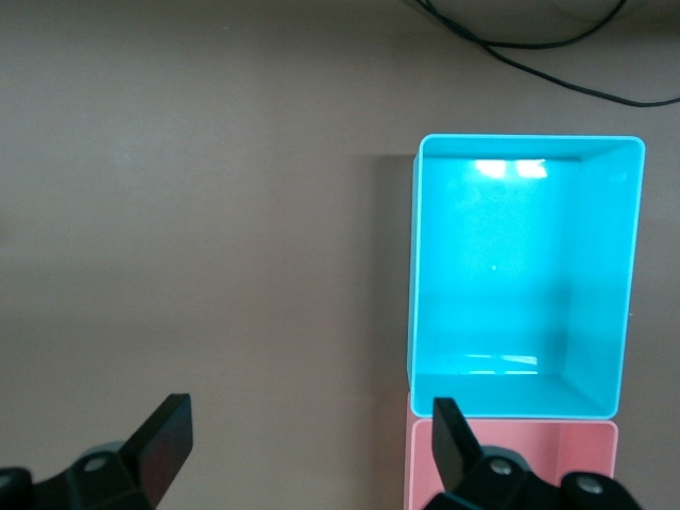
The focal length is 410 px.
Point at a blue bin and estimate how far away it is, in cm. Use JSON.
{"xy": [525, 220], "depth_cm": 54.6}
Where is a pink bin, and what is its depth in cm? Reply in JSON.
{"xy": [558, 446], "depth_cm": 58.2}
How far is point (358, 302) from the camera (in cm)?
56.3
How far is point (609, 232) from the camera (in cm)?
48.0
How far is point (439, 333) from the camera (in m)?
0.568
